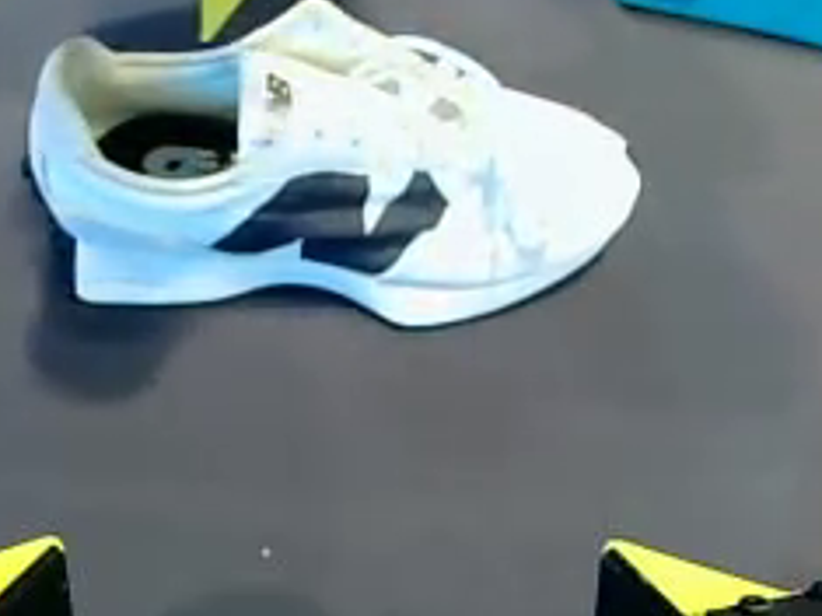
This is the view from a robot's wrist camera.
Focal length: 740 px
[request] If someone named the wrong side of the shoe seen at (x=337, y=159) for the black insole from the camera's view, which side would the error say: right or left?
[a] left
[b] right
[reply] [b] right
[request] Is this statement false or true: the black insole is not to the left of the shoe?
[a] false
[b] true
[reply] [a] false
